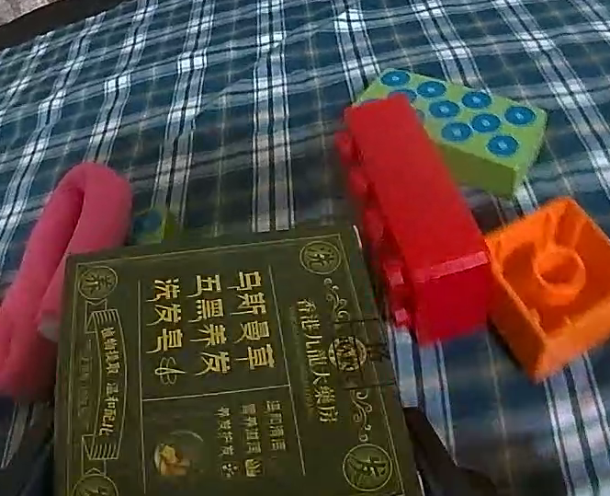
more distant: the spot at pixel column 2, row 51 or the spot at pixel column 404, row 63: The spot at pixel column 2, row 51.
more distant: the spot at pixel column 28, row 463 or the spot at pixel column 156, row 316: The spot at pixel column 156, row 316.
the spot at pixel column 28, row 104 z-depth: 27.0 centimetres.
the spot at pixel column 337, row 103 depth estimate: 21.2 centimetres.
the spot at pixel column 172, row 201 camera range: 19.9 centimetres.
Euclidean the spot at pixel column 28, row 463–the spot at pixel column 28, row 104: 23.9 centimetres.
